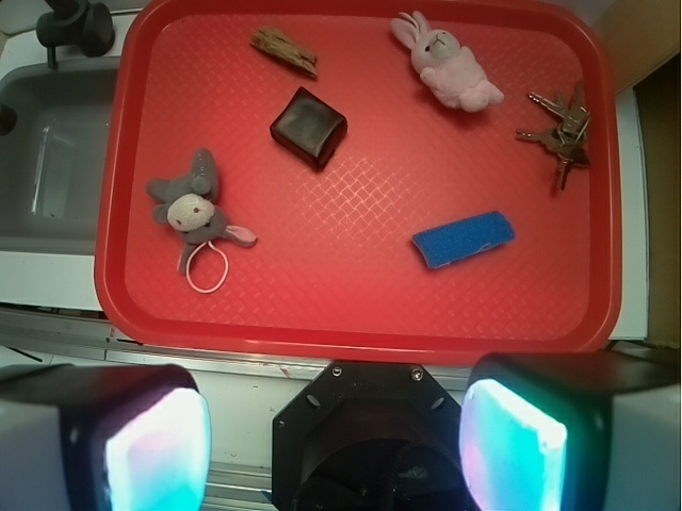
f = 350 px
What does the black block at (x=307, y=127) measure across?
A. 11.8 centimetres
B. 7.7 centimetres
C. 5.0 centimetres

C

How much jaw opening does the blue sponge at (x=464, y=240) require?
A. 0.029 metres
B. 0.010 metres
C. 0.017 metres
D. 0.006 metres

A

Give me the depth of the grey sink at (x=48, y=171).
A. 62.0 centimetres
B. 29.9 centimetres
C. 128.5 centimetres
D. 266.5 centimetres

B

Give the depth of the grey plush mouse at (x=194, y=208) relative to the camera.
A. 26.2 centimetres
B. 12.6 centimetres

A

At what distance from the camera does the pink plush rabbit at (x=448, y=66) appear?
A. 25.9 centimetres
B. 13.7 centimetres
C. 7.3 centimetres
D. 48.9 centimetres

A

